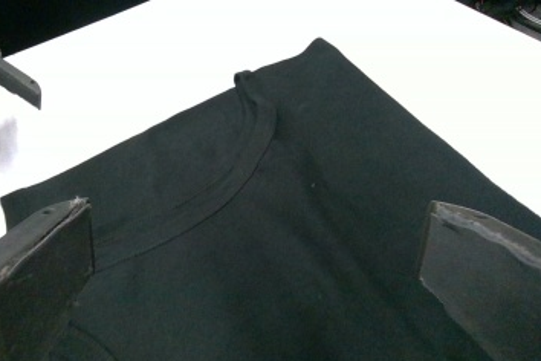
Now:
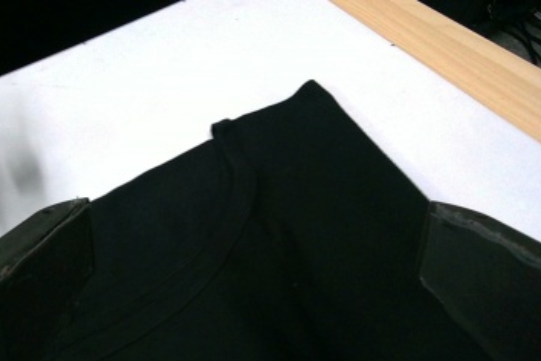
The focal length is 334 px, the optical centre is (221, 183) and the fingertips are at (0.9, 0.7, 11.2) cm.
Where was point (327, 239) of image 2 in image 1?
[339, 155]
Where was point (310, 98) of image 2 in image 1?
[320, 52]
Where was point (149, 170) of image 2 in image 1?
[181, 112]
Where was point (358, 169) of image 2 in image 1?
[364, 105]
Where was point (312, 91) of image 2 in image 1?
[321, 46]
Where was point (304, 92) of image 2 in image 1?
[313, 47]
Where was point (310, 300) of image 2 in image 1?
[327, 198]
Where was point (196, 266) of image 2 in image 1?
[227, 180]
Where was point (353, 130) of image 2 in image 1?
[360, 77]
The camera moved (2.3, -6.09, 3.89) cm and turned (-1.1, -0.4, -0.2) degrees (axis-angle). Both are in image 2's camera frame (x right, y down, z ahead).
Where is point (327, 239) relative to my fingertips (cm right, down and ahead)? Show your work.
In image 1: (339, 155)
Lens distortion: small
With the camera's turn undone = (339, 155) rotated by (1.1, 0.4, 0.2) degrees = (342, 149)
Disparity in y = 149 - 239 = -90 px
Pixels from centre = 149 - 183 = -34 px
Depth = (focal length * move down - pixels from centre * move ahead) / disparity = (334 * (-6.09) - (-34) * 3.89) / (-90) = (-2034.06 - (-132.26)) / (-90) = -1901.8 / (-90) = 21.1 cm
Right of the camera = (x - centre x) * depth / focal length = (327 - 221) * 21.1 / 334 = 6.7 cm
Down from the camera = (y - centre y) * depth / focal length = (239 - 183) * 21.1 / 334 = 3.5 cm
From the fingertips = (right, down, depth) - fingertips = (6.7, 3.5, 21.1) - (0.9, 0.7, 11.2) = (5.8, 2.8, 9.9) cm
If I closed now, would that point be between the fingertips? no
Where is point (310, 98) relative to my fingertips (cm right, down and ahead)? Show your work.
In image 1: (320, 52)
Lens distortion: small
With the camera's turn undone = (320, 52) rotated by (1.1, 0.4, 0.2) degrees = (324, 45)
Disparity in y = 45 - 98 = -53 px
Pixels from centre = 45 - 183 = -138 px
Depth = (focal length * move down - pixels from centre * move ahead) / disparity = (334 * (-6.09) - (-138) * 3.89) / (-53) = (-2034.06 - (-536.82)) / (-53) = -1497.24 / (-53) = 28.2 cm
Right of the camera = (x - centre x) * depth / focal length = (310 - 221) * 28.2 / 334 = 7.5 cm
Down from the camera = (y - centre y) * depth / focal length = (98 - 183) * 28.2 / 334 = -7.2 cm
From the fingertips = (right, down, depth) - fingertips = (7.5, -7.2, 28.2) - (0.9, 0.7, 11.2) = (6.6, -7.9, 17.0) cm
If I closed now, would that point be between the fingertips? no
